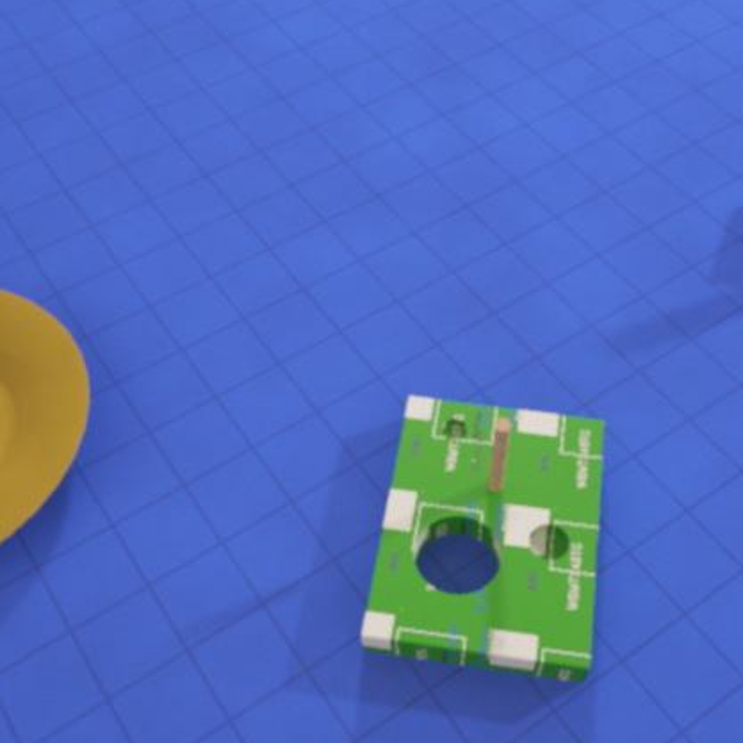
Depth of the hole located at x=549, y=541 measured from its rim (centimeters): 0.5
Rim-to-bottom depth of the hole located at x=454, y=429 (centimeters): 0.3
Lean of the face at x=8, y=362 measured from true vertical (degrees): 62
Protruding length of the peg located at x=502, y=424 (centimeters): 4.1
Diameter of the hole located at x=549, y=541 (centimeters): 1.5
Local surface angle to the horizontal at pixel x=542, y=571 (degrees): 0
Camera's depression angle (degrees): 52
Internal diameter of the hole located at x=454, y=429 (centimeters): 1.0
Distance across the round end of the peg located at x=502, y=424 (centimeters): 0.6
